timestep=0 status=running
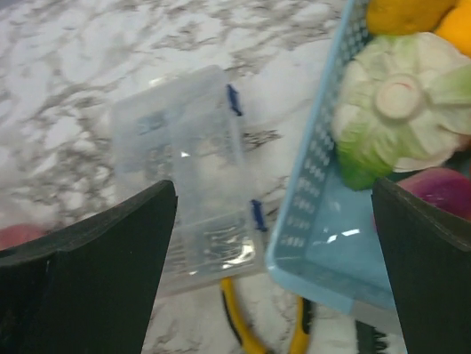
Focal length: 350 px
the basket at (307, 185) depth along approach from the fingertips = 7.2 centimeters.
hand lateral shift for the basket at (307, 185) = 2.3 centimeters right.
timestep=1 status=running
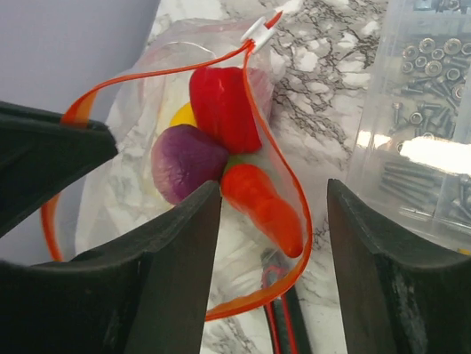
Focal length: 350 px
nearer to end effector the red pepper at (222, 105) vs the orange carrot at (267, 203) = The orange carrot.
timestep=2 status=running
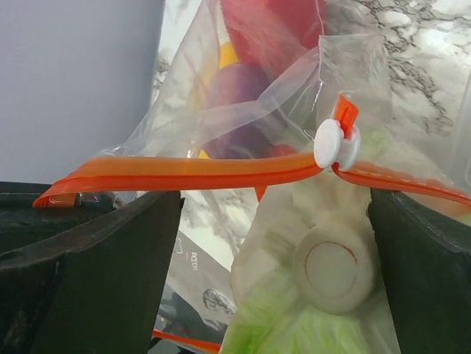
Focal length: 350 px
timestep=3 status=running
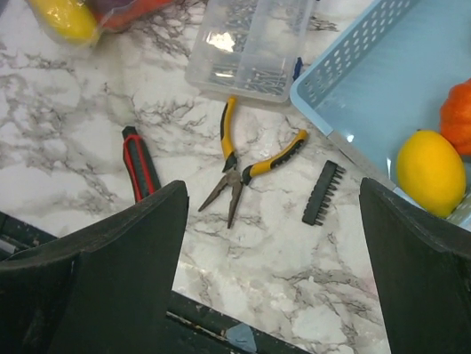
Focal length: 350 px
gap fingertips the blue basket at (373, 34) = 31.9 centimeters.
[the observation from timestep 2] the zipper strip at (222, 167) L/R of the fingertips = Left.
